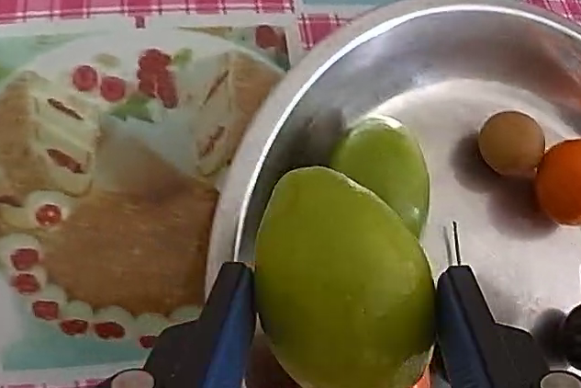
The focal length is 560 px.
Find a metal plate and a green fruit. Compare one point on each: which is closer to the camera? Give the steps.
Metal plate: at (439, 64), depth ≈ 22.1 cm
Green fruit: at (341, 279), depth ≈ 10.7 cm
Compare the depths: 10.7 < 22.1
Answer: green fruit
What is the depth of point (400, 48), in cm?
20.4
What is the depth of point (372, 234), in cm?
11.2
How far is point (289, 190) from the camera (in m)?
0.121
